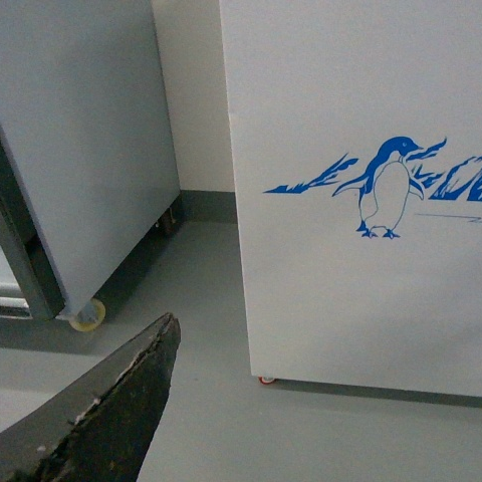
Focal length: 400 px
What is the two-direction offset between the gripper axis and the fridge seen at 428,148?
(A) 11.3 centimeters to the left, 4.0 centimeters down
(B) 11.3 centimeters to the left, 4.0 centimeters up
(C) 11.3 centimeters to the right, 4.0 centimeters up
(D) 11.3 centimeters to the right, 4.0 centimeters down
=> D
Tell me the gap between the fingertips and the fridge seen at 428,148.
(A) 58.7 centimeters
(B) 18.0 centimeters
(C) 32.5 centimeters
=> C
